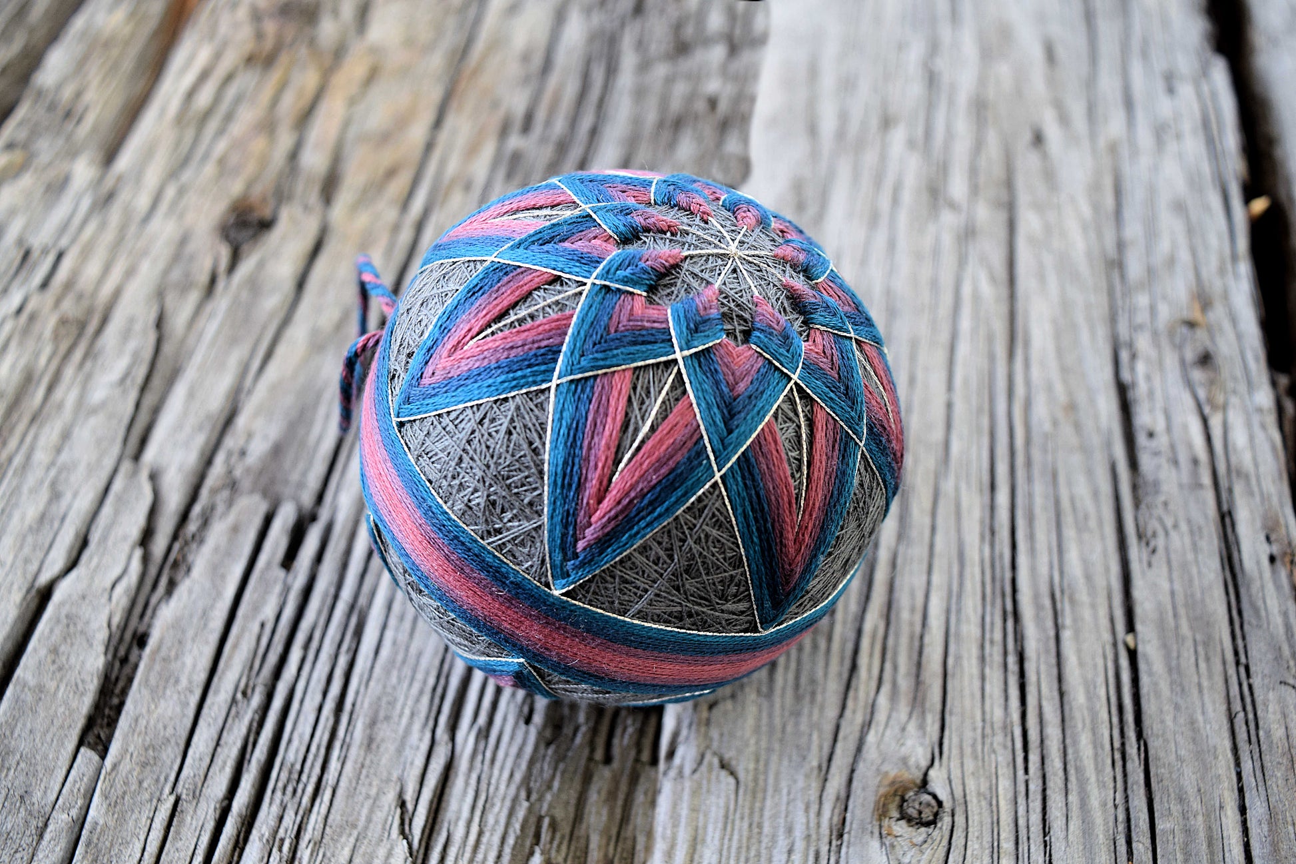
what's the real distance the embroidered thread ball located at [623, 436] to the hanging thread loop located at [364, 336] approximately 6.0 centimetres
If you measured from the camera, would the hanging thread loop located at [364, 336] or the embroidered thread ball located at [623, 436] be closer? the embroidered thread ball
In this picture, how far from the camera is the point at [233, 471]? approximately 21.5 centimetres
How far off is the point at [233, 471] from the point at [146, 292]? approximately 4.9 centimetres
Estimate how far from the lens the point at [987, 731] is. approximately 19.7 centimetres
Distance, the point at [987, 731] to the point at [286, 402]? approximately 15.1 centimetres
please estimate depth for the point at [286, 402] approximately 22.4 centimetres
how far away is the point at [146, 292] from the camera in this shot approximately 23.4 centimetres
